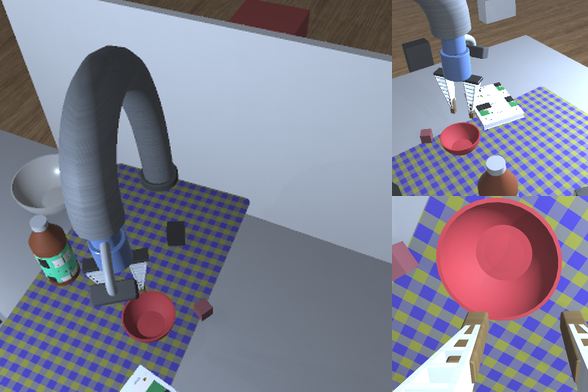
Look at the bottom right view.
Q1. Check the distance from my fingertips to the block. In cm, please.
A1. 14.8 centimeters

